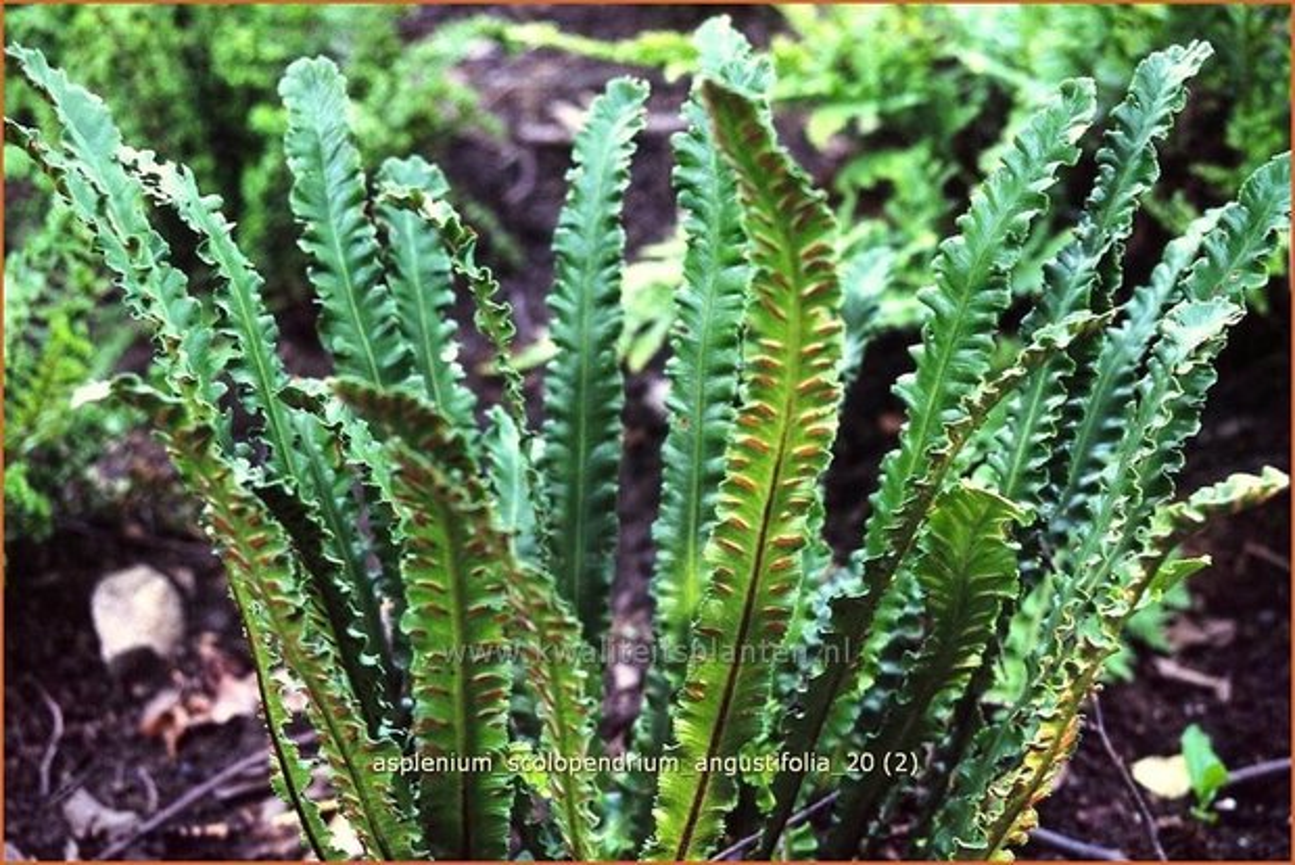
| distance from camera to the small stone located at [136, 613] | 126.9 cm |
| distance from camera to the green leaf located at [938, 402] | 86.4 cm |
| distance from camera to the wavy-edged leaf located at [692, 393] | 91.1 cm |
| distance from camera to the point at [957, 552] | 84.3 cm |
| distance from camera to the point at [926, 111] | 138.6 cm |
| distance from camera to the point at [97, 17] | 140.0 cm |
